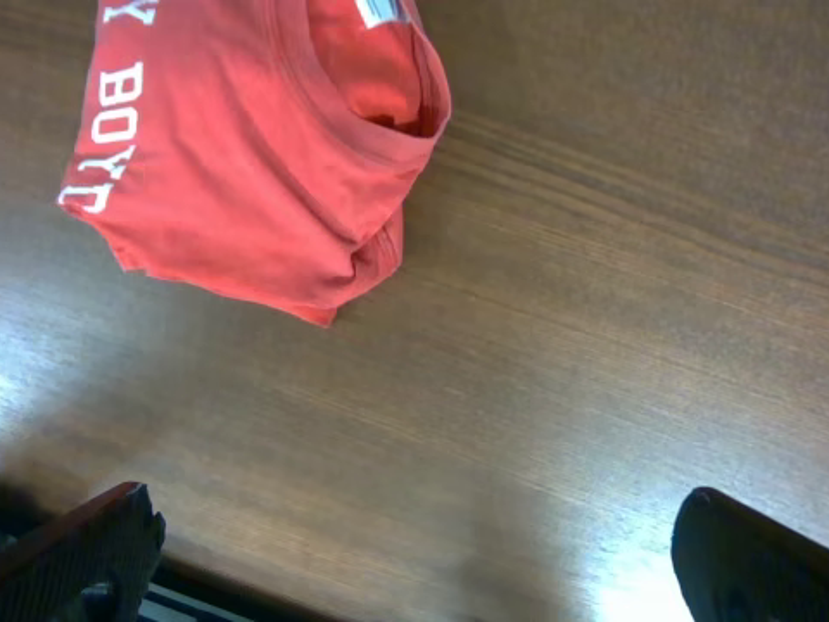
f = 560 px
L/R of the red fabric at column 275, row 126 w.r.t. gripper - Left
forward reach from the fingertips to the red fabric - 24 centimeters
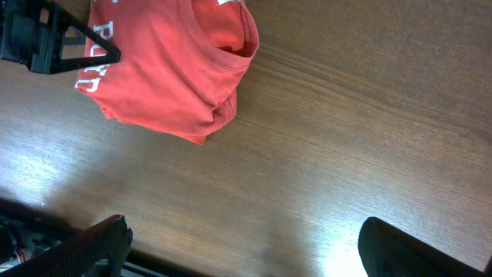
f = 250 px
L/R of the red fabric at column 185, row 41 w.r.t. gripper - Left
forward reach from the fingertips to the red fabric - 23 centimeters
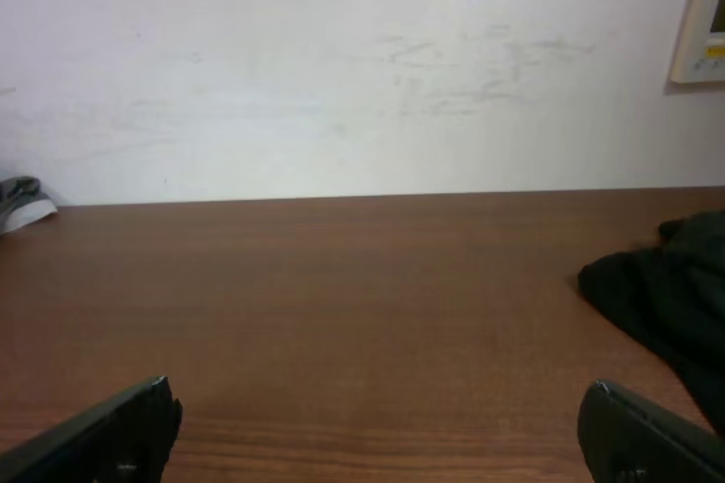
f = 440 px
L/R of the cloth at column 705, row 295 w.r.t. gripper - Right
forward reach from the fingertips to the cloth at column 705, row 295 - 24 centimeters
